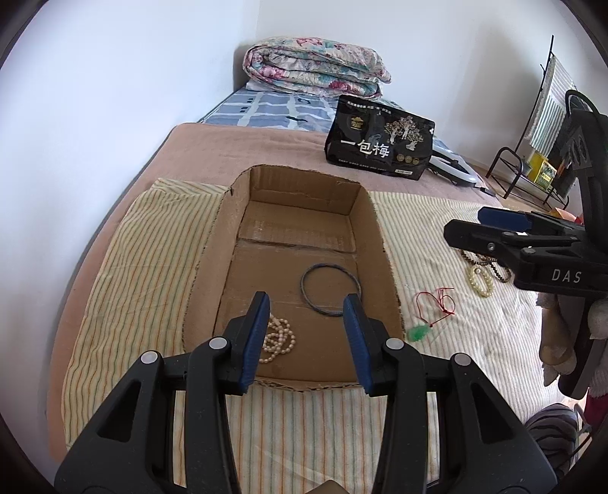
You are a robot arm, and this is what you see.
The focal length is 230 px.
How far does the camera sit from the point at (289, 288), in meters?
0.252 meters.
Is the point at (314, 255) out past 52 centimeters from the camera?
No.
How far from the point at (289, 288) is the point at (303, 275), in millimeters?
23 millimeters.
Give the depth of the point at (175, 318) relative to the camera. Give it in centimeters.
20.6 centimeters.
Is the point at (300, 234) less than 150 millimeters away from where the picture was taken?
No.
